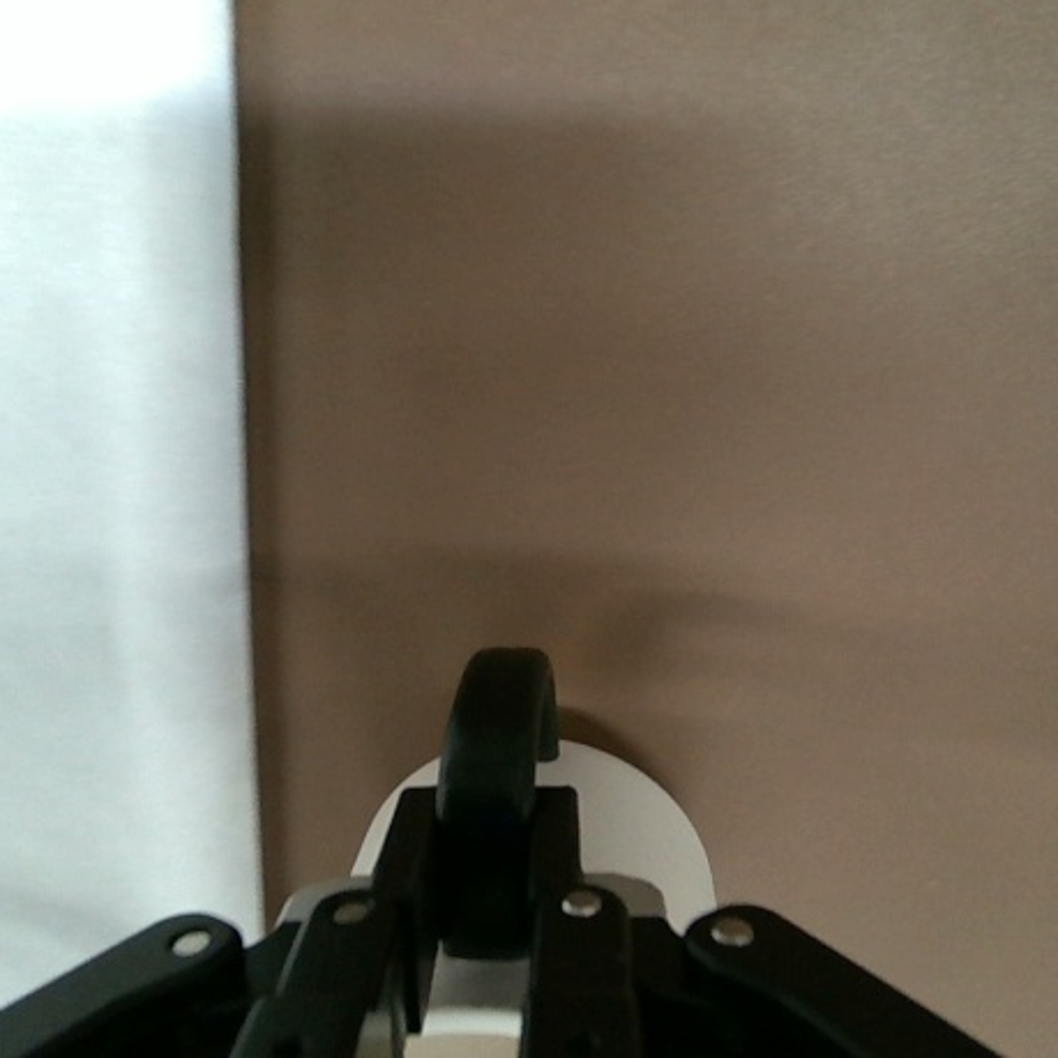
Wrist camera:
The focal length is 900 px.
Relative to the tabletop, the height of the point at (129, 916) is 0.0 cm.
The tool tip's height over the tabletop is 5.6 cm.
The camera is 18.7 cm above the tabletop.
